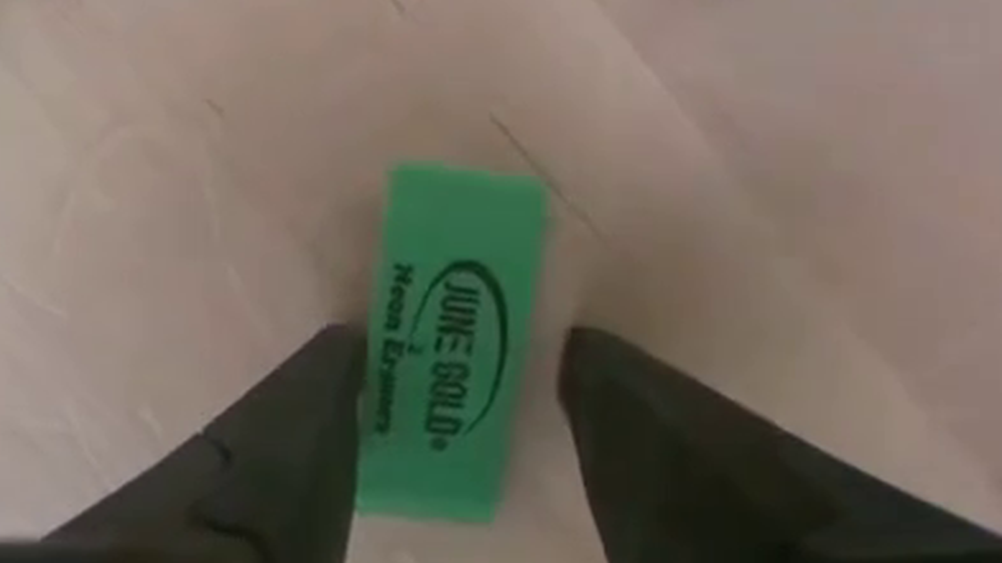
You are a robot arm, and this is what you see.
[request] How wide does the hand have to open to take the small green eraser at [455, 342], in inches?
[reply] My estimate is 0.7 inches.
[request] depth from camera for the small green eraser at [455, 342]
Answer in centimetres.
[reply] Somewhere near 9.6 centimetres.
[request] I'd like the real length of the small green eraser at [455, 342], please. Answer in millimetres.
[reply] 42 millimetres.
